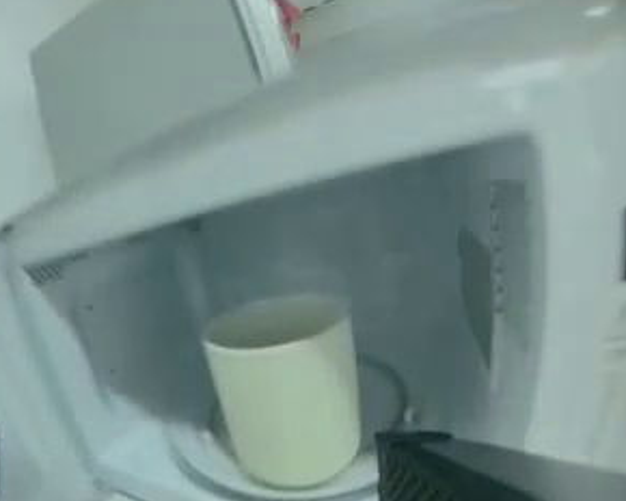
Next: depth of the point at (232, 91) minus depth of the point at (1, 309). Measure in mm.
Answer:
384 millimeters
what is distance of the point at (145, 98) to the camera
Measure in mm.
Answer:
556 millimeters
Distance of the point at (380, 150) from the lens? Measure in mm.
Answer:
126 millimeters
Relative to the camera, is the point at (113, 158) farther off than the point at (35, 309)? Answer yes or no.
Answer:
yes
What's the depth of the point at (29, 266) in this frame? Measure in mm.
Answer:
185 millimeters
